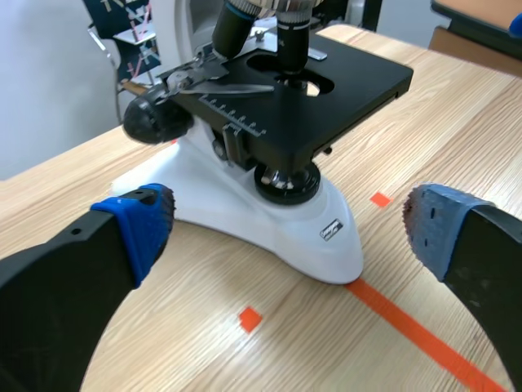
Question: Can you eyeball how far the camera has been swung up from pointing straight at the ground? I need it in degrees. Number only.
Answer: 42

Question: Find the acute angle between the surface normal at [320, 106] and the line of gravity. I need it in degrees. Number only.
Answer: 2

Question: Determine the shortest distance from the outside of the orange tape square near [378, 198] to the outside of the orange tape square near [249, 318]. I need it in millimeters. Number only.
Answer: 197

